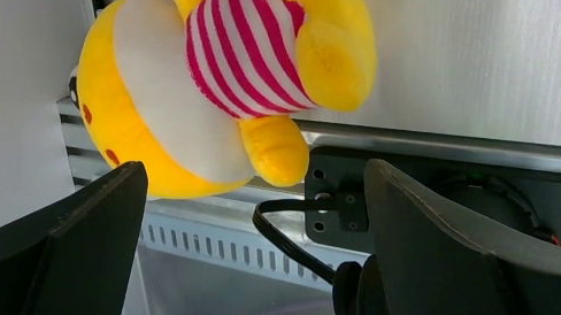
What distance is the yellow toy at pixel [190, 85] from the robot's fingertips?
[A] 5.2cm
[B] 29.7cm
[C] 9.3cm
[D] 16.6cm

[C]

